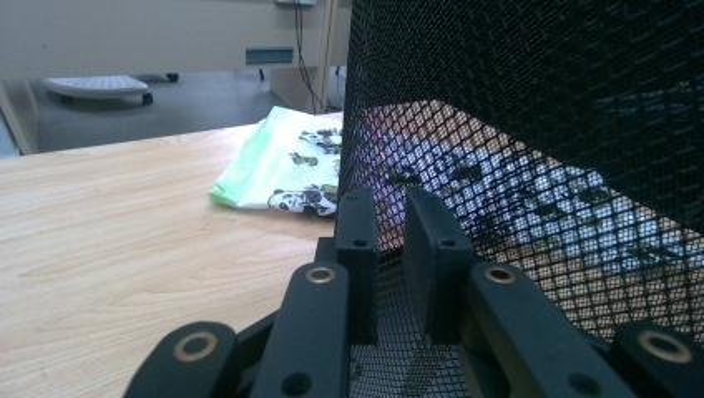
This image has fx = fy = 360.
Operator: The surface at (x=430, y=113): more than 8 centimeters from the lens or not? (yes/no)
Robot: yes
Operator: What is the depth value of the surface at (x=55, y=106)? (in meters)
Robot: 1.591 meters
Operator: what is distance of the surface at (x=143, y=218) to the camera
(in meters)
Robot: 0.320 meters
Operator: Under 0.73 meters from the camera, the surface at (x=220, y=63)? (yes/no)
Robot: no
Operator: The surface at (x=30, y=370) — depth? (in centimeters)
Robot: 20.8 centimeters
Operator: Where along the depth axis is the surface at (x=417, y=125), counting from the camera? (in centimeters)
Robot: 13.1 centimeters
